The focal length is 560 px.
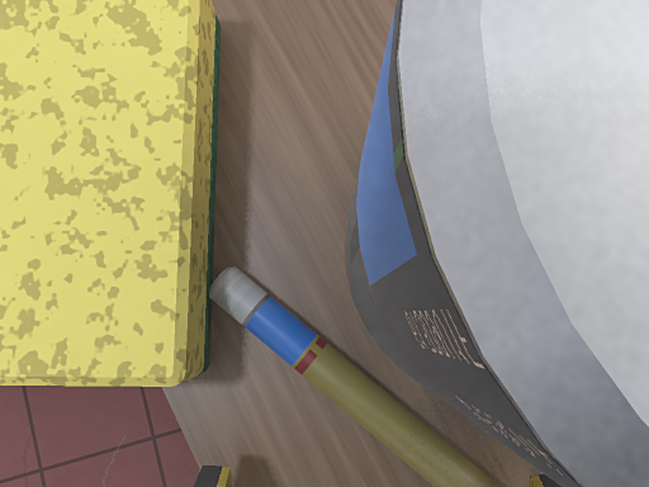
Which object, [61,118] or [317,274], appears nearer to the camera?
[61,118]

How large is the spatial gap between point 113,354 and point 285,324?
3.8 centimetres

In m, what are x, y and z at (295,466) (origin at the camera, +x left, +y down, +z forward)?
(0.007, 0.053, 0.134)

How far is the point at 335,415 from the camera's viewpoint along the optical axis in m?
0.135

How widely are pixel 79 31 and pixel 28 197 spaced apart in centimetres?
3.7

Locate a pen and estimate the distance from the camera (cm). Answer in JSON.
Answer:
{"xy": [344, 383], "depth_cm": 12.7}

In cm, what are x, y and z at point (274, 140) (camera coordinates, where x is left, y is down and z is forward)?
(1.3, -2.7, 14.4)

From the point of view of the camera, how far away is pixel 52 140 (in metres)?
0.116

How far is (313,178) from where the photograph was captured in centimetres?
14.3

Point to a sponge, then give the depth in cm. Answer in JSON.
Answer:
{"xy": [107, 190], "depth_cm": 11.5}

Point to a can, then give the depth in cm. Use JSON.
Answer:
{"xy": [515, 225], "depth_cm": 3.0}

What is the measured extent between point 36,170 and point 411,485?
0.360 feet

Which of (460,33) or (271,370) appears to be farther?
(271,370)

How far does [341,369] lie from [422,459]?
0.027 meters

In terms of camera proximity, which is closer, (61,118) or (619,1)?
(619,1)

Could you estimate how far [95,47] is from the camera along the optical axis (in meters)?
0.119

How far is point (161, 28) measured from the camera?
0.119 meters

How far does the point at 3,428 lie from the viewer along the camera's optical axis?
0.136 metres

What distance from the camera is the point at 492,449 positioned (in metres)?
0.134

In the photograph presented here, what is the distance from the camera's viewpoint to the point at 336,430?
0.135 m
